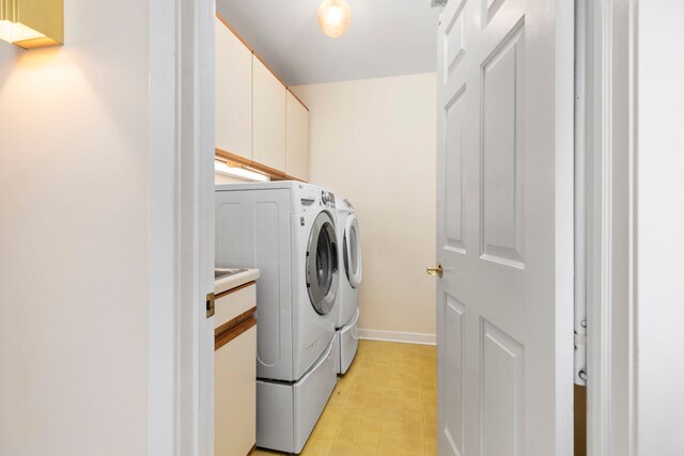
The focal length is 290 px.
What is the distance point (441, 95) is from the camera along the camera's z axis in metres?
1.20

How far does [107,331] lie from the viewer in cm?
59

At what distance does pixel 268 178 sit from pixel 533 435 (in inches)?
90.0

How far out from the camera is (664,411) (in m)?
0.40

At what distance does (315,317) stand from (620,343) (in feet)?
4.35

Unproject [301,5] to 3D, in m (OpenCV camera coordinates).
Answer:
(-0.25, -1.39, 1.83)

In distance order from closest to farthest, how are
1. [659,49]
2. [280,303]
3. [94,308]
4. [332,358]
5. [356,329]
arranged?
[659,49], [94,308], [280,303], [332,358], [356,329]

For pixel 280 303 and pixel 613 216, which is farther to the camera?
pixel 280 303

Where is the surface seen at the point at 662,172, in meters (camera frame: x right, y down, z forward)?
(0.43, -0.07, 0.39)

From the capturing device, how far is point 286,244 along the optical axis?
1.42 m

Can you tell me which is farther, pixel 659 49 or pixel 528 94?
pixel 528 94

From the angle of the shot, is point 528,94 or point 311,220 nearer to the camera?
point 528,94

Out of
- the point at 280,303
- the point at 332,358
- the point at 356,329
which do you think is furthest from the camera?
the point at 356,329

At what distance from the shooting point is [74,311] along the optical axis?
0.62 meters

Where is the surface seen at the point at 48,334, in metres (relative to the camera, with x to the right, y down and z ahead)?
(-0.63, 0.23, 0.63)

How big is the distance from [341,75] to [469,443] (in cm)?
280

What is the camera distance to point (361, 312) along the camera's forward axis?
2859 mm

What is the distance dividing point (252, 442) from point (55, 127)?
1393 mm

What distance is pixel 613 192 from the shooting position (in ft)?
1.40

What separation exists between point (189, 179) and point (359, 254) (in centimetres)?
200

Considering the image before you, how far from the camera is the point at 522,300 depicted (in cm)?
64

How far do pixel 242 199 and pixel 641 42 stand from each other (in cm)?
141

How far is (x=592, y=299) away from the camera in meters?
0.47
